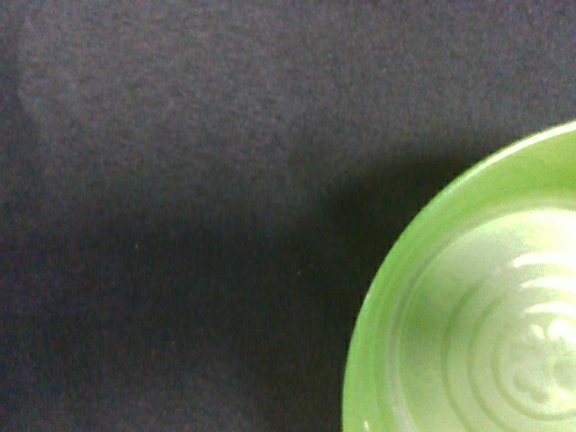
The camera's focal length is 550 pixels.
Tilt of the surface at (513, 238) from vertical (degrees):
89
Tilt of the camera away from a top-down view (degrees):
2
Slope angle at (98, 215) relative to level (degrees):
0
